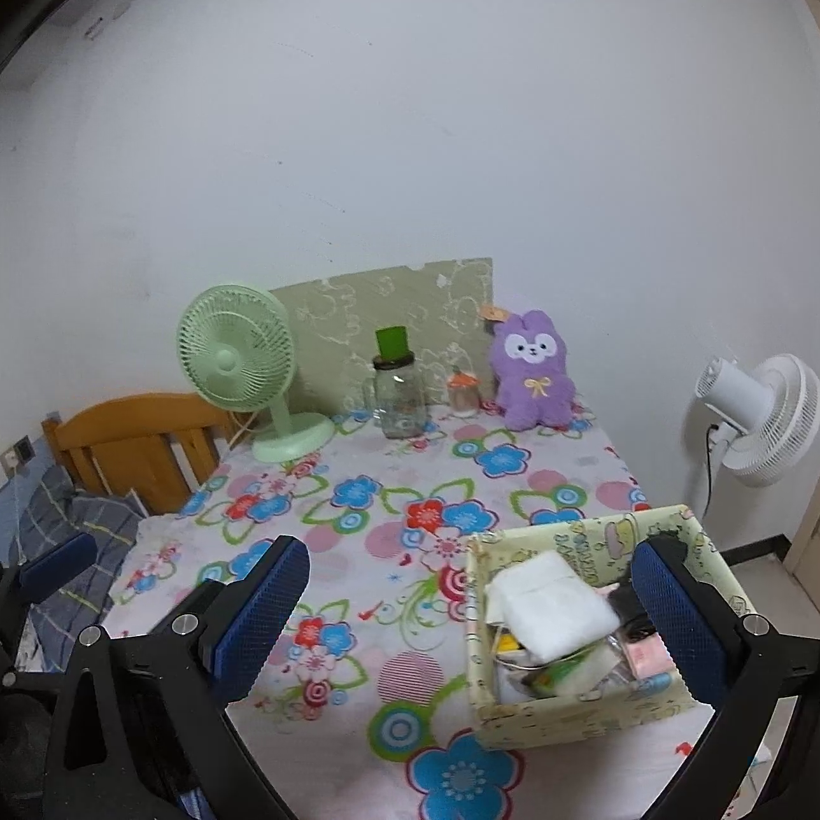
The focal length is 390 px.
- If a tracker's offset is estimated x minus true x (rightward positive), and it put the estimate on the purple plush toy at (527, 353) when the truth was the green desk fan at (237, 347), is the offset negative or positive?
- positive
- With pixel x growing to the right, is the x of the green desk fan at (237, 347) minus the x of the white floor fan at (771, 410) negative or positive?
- negative
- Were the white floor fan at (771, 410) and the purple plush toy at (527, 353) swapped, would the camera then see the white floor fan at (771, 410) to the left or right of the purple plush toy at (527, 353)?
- left
